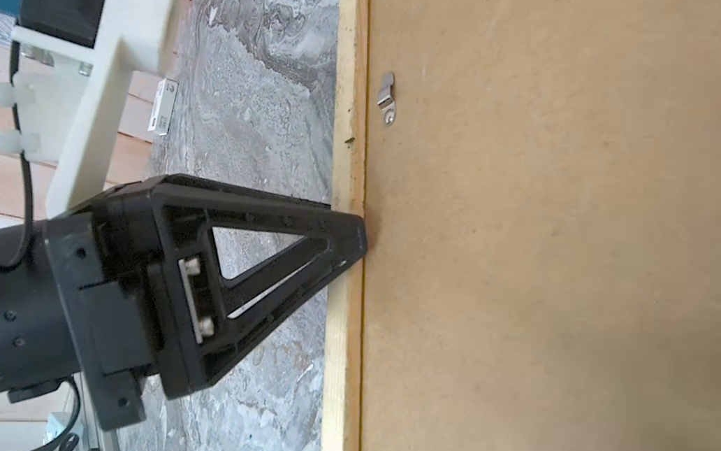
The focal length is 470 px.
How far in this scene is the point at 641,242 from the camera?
0.122 m

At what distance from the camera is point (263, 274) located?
7.56 inches

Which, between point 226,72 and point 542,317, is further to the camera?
point 226,72

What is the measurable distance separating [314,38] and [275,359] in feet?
0.602

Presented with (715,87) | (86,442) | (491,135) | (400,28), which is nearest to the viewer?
(715,87)

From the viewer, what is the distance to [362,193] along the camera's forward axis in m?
0.213

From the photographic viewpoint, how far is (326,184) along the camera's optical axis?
0.820 ft

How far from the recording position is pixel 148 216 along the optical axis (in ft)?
0.480

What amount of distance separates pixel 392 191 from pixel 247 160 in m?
0.169

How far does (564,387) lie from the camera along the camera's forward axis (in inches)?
5.06

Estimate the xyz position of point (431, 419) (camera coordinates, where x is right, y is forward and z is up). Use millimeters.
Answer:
(23, 163, -63)

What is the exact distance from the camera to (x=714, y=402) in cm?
10.5

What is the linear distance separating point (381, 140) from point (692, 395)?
139 millimetres

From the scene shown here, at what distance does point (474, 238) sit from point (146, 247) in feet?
0.357

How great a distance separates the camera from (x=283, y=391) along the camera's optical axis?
0.244 m

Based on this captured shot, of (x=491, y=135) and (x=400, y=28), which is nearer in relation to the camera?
(x=491, y=135)

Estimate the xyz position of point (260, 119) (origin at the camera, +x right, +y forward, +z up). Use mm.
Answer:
(-73, 329, 71)

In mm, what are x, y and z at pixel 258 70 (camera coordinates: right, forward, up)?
(-79, 348, 109)

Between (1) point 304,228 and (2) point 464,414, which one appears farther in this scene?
(1) point 304,228

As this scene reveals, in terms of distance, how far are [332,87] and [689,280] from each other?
0.198 metres

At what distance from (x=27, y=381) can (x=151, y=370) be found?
0.157 ft

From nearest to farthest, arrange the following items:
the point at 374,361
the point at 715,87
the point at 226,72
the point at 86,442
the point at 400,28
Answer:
the point at 715,87, the point at 374,361, the point at 400,28, the point at 226,72, the point at 86,442

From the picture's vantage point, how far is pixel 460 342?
15.8 centimetres
